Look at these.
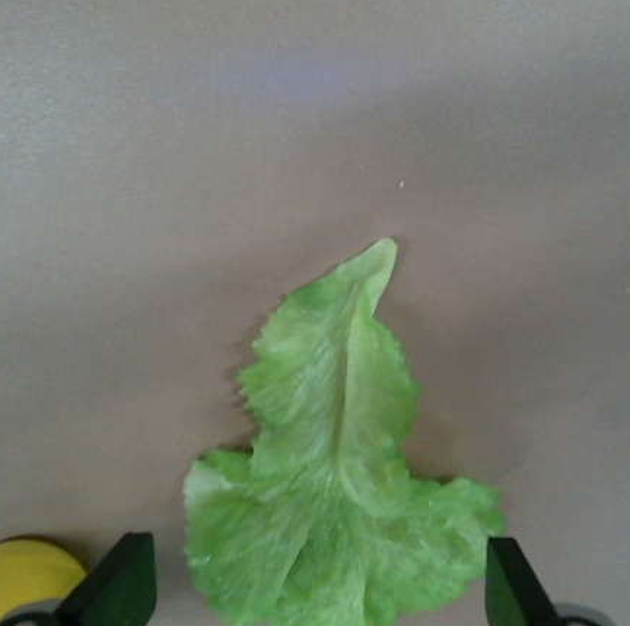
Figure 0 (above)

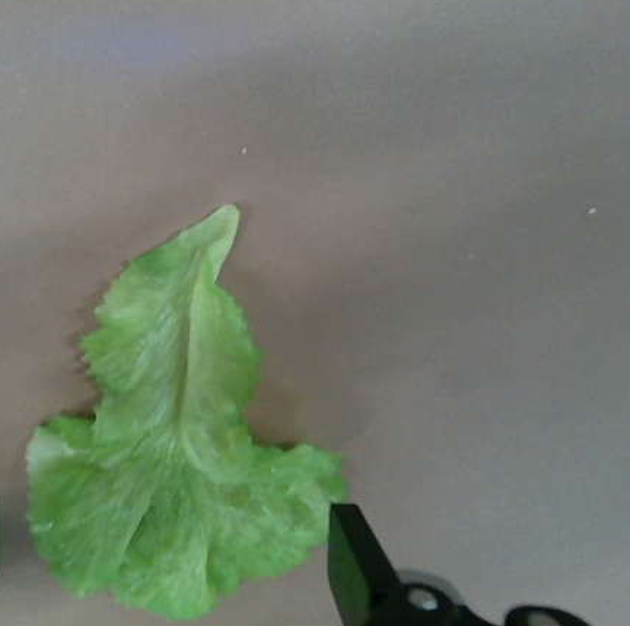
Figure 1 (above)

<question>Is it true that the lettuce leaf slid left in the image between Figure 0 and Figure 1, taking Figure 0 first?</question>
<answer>Yes.</answer>
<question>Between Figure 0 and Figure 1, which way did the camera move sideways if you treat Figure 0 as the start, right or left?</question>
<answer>Right.</answer>
